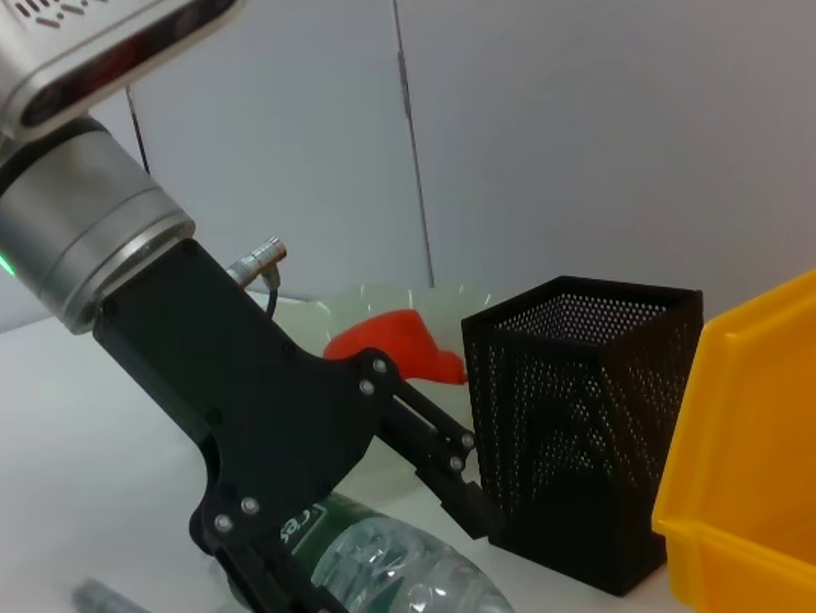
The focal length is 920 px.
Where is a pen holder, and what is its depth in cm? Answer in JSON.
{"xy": [580, 419], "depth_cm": 35.7}
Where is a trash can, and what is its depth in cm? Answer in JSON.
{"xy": [756, 463], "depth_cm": 32.4}
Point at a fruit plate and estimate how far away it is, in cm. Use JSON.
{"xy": [452, 301], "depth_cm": 62.0}
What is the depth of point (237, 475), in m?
0.270
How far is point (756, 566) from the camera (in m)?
0.287
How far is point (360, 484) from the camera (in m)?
0.501
